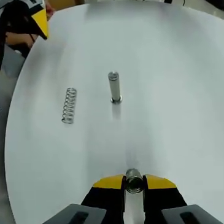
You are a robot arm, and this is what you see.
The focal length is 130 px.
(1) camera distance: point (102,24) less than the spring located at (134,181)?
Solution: No
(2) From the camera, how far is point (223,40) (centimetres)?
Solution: 24.3
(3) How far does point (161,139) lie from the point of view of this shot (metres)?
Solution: 0.161
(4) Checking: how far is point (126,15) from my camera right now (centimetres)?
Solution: 28.3
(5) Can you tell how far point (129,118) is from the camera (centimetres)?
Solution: 17.6
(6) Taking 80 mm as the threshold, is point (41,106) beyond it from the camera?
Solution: Yes
